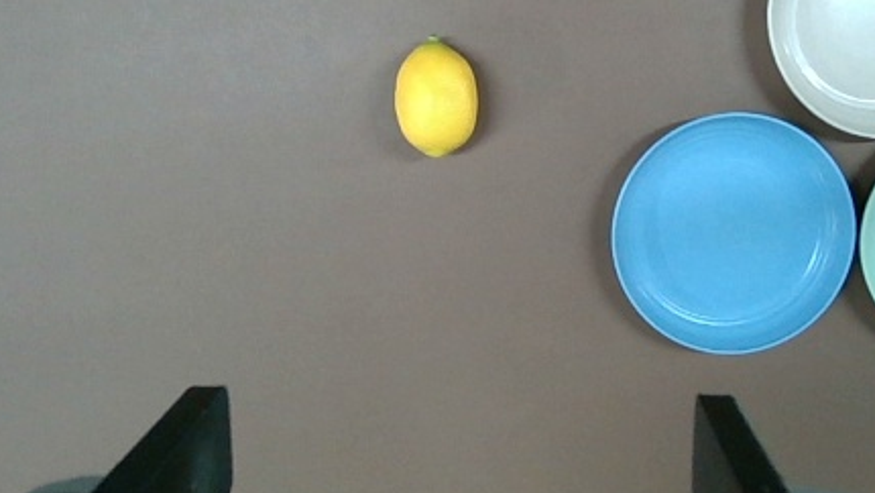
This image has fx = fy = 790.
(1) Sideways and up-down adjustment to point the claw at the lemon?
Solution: 5 centimetres left and 5 centimetres up
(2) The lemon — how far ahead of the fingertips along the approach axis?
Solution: Approx. 43 centimetres
